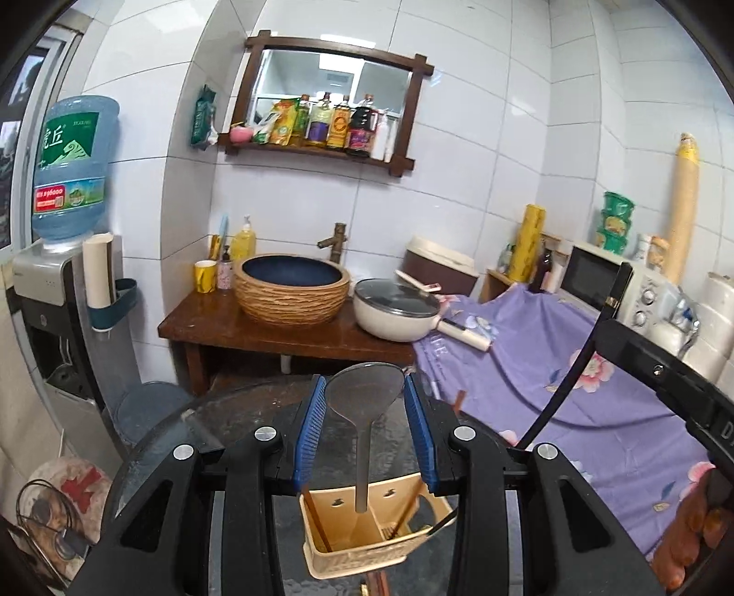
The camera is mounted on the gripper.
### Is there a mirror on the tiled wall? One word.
Yes

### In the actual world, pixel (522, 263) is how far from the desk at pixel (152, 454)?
136.8 centimetres

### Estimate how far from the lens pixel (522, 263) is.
108.9 centimetres

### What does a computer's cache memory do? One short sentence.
It keeps frequently used data close to the processor so it can be accessed faster.

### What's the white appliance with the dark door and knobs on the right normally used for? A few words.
heating food

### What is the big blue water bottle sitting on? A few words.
on the water dispenser

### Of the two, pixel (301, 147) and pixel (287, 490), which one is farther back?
pixel (301, 147)

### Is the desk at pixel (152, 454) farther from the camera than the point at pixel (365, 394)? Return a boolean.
true

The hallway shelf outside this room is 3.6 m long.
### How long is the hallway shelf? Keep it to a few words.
3.6 m

